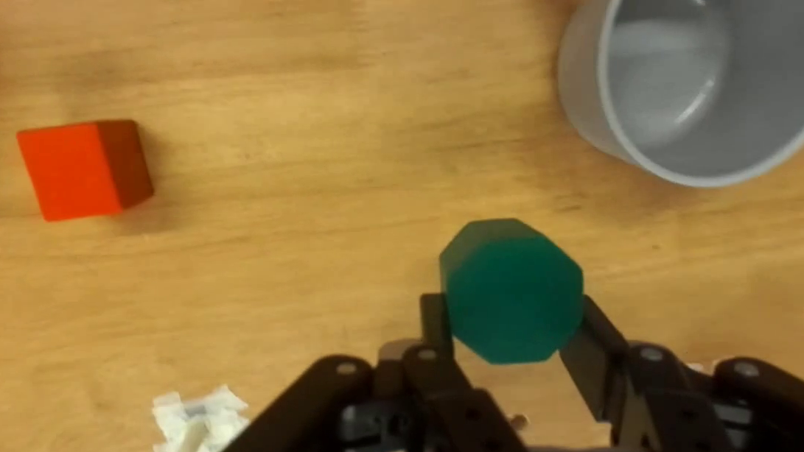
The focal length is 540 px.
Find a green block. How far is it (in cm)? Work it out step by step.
Position in the image: (511, 277)
Edge pixels: (446, 295), (583, 285)
Size in pixels = sqrt((583 - 446)^2 + (295 - 285)^2) = 137 px
Real size ≈ 3.8 cm
Distance from the camera = focal length * real size / size in pixels = 540 * 3.8 / 137 = 15.0 cm
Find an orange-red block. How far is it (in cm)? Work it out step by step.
Position in the image: (85, 160)
Edge pixels: (80, 124), (91, 215)
Size in pixels = sqrt((91 - 80)^2 + (215 - 124)^2) = 92 px
Real size ≈ 3.1 cm
Distance from the camera = focal length * real size / size in pixels = 540 * 3.1 / 92 = 18.2 cm
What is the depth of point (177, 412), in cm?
25.5
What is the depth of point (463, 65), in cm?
22.1
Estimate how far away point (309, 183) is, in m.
0.230
